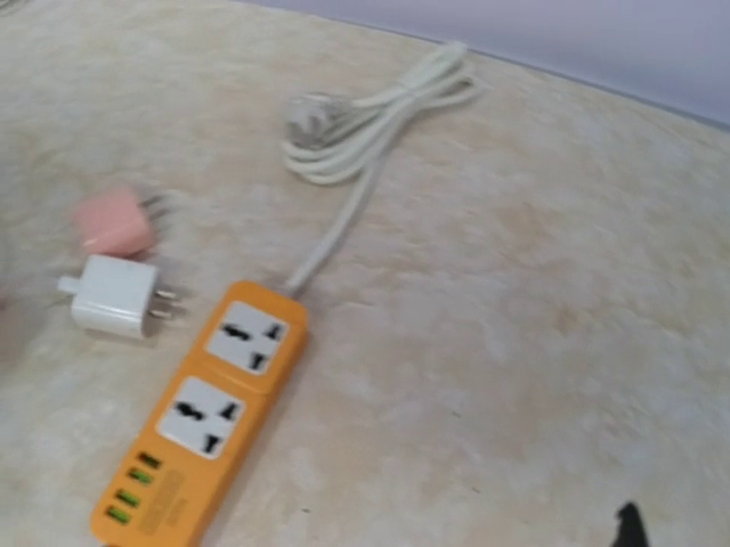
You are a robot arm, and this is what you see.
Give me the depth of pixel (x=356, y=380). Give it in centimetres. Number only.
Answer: 33.4
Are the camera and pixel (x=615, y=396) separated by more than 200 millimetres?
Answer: Yes.
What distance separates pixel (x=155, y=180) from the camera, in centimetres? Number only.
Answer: 39.0
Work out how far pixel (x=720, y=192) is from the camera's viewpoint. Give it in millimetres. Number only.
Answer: 434
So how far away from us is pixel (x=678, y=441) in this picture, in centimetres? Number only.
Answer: 32.9
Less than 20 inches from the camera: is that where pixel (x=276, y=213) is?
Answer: Yes.
